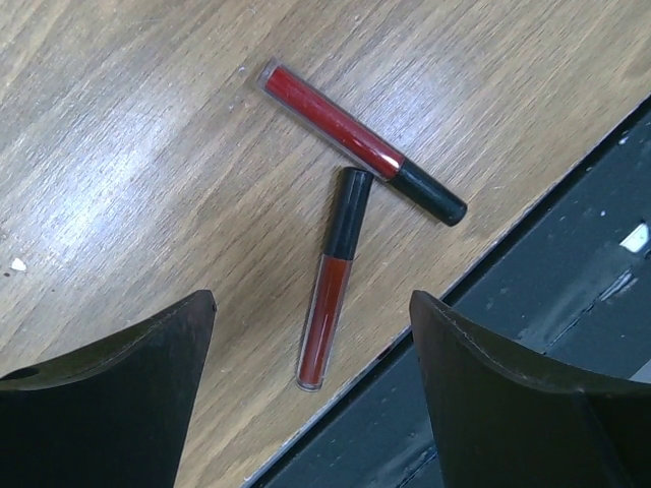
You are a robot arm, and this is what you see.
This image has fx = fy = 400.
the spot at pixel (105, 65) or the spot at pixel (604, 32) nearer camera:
the spot at pixel (105, 65)
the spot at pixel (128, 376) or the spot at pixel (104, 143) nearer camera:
the spot at pixel (128, 376)
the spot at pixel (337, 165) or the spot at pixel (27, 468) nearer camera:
the spot at pixel (27, 468)
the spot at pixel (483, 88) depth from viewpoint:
17.6 cm
